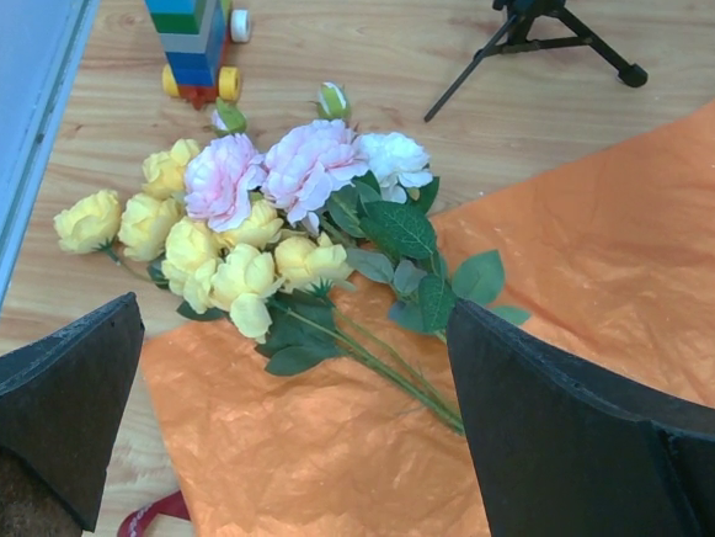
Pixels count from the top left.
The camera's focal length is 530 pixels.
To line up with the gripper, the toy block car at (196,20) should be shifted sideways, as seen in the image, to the right.
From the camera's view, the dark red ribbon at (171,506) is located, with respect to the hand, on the left.
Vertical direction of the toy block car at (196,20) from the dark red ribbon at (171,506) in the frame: up
